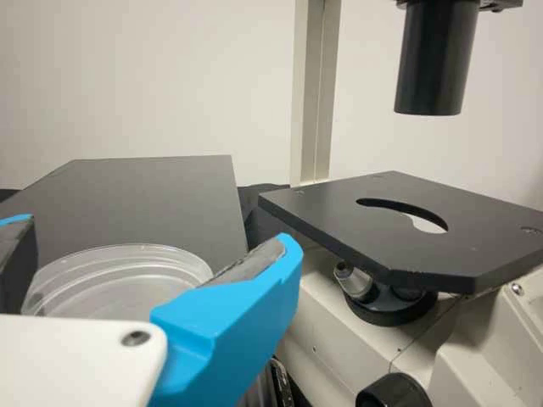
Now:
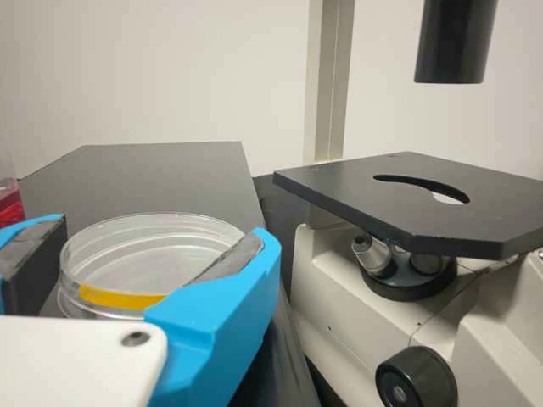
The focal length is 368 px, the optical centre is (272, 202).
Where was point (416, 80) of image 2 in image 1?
[395, 109]
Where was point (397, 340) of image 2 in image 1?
[377, 366]
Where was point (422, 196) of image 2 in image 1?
[402, 223]
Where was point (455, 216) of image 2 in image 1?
[432, 247]
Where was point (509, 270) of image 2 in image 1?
[484, 300]
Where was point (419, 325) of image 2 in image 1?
[399, 351]
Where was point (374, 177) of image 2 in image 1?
[357, 201]
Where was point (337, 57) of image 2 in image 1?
[322, 80]
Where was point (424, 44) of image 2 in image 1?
[403, 76]
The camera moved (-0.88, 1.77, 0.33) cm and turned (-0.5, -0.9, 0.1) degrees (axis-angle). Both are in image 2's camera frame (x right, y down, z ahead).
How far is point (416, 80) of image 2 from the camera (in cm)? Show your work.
Match in image 1: (395, 109)
Lens distortion: small
Without the rotation = (395, 109) rotated by (0.5, 0.9, -0.1) degrees = (402, 105)
Parallax in y = 105 - 80 = 25 px
Pixels from centre = 105 - 202 = -97 px
Depth = (focal length · move down - pixels from centre · move ahead) / parallax = (368 · 1.77 - (-97) · 0.33) / 25 = (651.36 - (-32.01)) / 25 = 683.37 / 25 = 27.3 cm
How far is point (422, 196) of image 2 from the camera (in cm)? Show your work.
Match in image 1: (402, 223)
Lens distortion: small
Without the rotation = (402, 223) rotated by (0.5, 0.9, -0.1) degrees = (409, 220)
Parallax in y = 220 - 196 = 24 px
Pixels from centre = 220 - 202 = 18 px
Depth = (focal length · move down - pixels from centre · move ahead) / parallax = (368 · 1.77 - 18 · 0.33) / 24 = (651.36 - 5.94) / 24 = 645.42 / 24 = 26.9 cm
